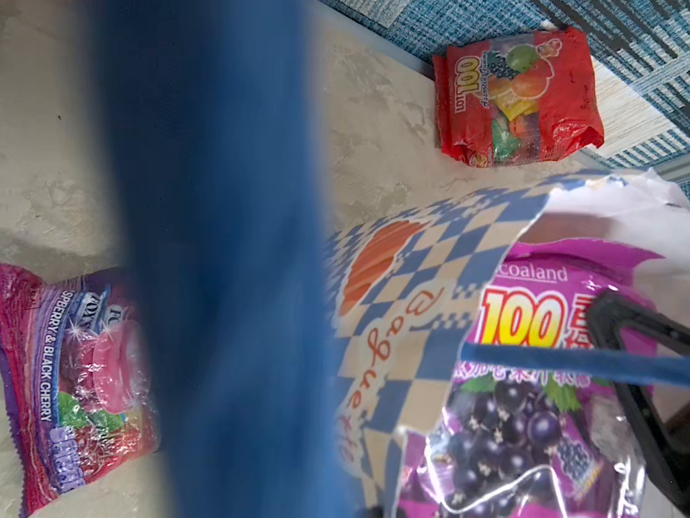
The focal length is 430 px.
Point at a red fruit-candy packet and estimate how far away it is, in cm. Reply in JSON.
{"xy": [513, 86], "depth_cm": 46.6}
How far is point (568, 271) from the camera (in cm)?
20.3
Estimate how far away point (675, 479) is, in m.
0.17
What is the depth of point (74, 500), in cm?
26.9
